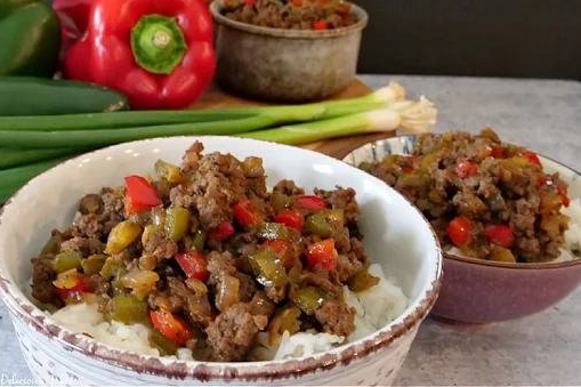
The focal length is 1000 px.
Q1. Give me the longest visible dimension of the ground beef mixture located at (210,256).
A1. Somewhere around 11.8 centimetres.

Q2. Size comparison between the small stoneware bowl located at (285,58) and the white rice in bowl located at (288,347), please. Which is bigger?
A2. The white rice in bowl, in real size.

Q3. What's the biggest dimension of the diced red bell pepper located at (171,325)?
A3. Around 1.6 centimetres, longest side.

